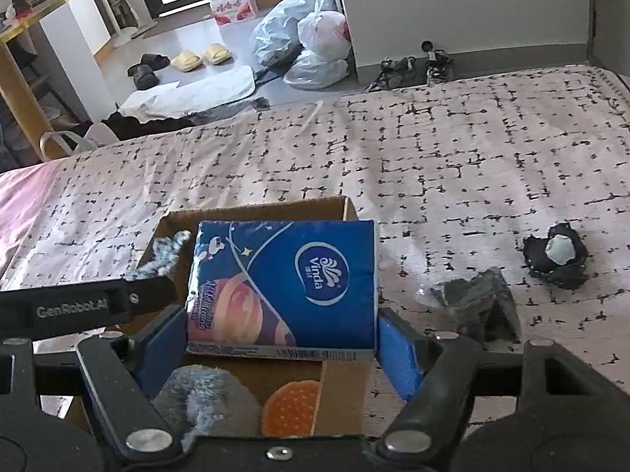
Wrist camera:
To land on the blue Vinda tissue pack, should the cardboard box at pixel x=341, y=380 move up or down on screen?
up

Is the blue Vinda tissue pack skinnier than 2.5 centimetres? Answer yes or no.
No

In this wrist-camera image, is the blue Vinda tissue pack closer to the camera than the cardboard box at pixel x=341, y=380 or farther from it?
closer

